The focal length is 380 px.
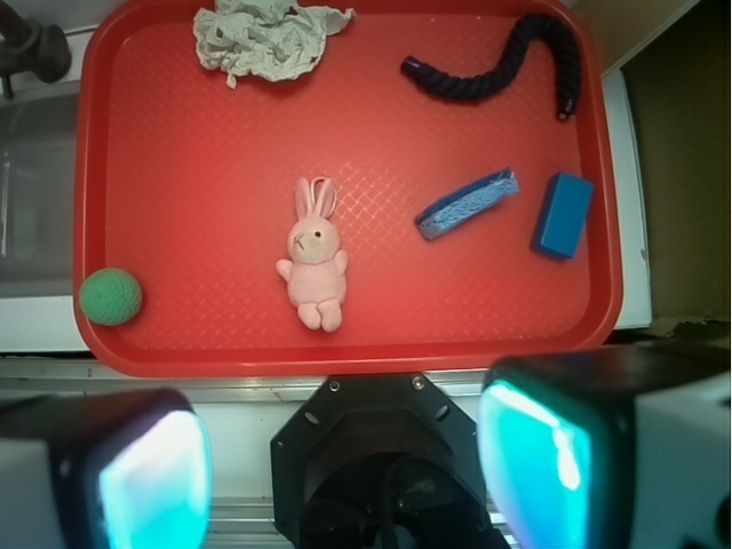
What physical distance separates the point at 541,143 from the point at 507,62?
6.8 centimetres

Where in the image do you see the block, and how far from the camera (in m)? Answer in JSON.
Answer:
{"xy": [563, 214], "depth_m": 0.276}

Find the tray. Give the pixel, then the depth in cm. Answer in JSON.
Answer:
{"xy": [114, 170], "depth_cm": 28.2}

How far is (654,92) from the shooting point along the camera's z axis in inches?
10.63

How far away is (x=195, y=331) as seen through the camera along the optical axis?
27.7 cm

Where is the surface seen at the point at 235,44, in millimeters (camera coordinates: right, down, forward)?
(-84, -176, 271)

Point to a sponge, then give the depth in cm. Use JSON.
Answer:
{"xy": [466, 205], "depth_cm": 26.2}

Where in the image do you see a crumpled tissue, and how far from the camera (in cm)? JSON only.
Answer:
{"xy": [265, 34], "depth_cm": 26.7}

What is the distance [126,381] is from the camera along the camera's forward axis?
27.6 cm

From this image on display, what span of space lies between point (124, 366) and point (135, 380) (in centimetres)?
1.8

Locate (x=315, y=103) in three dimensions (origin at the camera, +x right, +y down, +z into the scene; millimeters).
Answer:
(-25, -136, 286)

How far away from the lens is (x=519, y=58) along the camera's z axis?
278mm

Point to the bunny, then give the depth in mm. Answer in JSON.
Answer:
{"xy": [315, 261], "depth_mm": 254}

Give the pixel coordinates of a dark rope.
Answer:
(504,64)

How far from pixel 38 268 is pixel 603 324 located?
1.427ft

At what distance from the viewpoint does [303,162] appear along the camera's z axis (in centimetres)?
28.4

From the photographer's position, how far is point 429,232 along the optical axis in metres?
0.273

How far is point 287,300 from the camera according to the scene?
0.279 metres

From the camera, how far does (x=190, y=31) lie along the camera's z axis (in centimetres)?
28.7

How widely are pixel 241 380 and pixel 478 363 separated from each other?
173 mm
